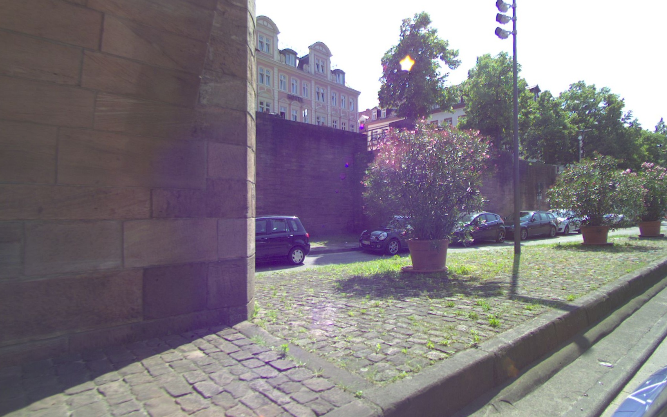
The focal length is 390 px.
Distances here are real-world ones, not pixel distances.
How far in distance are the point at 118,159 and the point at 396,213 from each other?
4.90 m

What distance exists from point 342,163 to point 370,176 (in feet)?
44.9

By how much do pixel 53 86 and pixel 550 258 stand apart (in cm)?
918

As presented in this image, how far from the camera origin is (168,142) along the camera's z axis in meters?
3.14

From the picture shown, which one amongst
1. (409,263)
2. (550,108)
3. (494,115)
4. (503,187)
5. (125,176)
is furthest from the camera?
(550,108)

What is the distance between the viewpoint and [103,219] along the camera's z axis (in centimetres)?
293

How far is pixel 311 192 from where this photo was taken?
19.5m

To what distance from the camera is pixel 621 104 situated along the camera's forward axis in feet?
124

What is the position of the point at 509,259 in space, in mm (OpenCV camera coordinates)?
(3909, 1080, 8684)

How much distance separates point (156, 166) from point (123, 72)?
2.40 ft

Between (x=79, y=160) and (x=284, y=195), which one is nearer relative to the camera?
(x=79, y=160)

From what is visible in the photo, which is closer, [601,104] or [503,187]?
[503,187]

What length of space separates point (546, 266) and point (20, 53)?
26.4ft

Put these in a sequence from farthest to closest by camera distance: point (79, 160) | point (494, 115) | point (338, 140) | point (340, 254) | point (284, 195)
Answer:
point (494, 115)
point (338, 140)
point (284, 195)
point (340, 254)
point (79, 160)

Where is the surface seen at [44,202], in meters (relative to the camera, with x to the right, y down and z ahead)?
(-2.01, -0.04, 2.68)

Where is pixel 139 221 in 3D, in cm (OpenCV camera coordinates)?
(-155, 10, 309)

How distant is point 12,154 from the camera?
256 cm

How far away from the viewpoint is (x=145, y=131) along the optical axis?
3.00m

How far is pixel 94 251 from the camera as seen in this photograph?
2.88 meters

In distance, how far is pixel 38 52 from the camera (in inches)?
94.6

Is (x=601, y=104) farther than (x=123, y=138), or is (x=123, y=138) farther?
(x=601, y=104)

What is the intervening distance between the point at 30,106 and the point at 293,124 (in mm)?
16699

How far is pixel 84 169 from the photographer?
2.85 m
